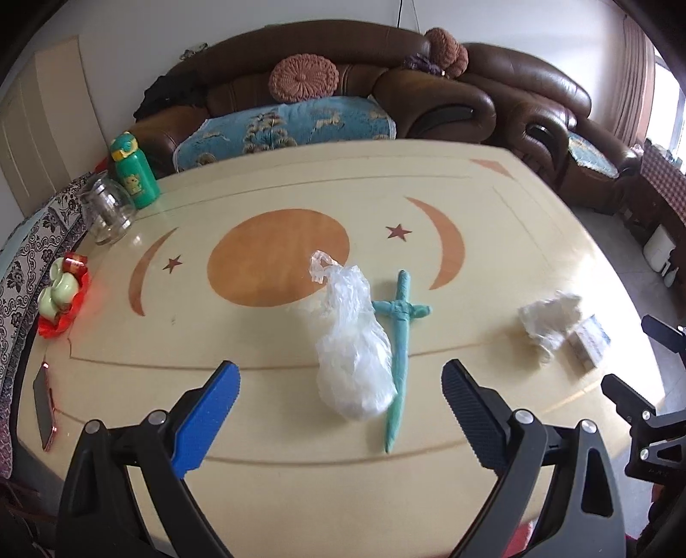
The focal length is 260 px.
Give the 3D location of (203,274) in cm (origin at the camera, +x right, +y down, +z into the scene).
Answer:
(-20.3, -2.1, 35.3)

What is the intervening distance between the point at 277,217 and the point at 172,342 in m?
0.257

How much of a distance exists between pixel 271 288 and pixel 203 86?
1.612 meters

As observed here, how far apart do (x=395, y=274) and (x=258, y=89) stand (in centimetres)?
145.3

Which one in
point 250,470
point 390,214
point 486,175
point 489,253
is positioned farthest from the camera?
point 486,175

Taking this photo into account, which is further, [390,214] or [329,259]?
[390,214]

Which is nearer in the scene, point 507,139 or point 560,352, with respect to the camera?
point 560,352

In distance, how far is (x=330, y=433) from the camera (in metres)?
0.222

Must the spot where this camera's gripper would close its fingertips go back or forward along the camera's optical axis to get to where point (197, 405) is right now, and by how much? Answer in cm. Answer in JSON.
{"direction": "back", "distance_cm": 5.4}

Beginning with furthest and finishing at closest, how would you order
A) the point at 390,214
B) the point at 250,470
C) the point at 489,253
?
the point at 390,214
the point at 489,253
the point at 250,470

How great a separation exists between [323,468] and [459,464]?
129 millimetres

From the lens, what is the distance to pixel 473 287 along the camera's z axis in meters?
0.313

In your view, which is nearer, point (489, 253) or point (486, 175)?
point (489, 253)

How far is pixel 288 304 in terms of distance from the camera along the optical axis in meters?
0.314

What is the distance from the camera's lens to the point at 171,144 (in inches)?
35.58

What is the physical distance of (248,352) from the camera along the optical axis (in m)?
0.277

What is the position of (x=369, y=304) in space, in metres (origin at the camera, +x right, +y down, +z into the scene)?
(0.029, 0.015, 0.256)

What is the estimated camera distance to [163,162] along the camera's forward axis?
92.5 cm

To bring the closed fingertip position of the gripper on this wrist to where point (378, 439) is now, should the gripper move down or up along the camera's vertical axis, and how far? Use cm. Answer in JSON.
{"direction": "down", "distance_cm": 10.5}

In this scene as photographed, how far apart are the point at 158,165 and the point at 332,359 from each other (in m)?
1.283

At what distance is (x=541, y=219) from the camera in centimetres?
40.1

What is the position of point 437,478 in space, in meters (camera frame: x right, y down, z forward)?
(0.090, 0.175, 0.186)

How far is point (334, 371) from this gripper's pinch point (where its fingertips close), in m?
0.107

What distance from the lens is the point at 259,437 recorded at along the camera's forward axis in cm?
21.9

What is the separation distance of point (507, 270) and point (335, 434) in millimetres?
316

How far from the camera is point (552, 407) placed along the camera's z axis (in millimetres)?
205

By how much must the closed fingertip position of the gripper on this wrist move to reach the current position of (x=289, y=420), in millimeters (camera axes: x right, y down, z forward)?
(-49, 93, 100)
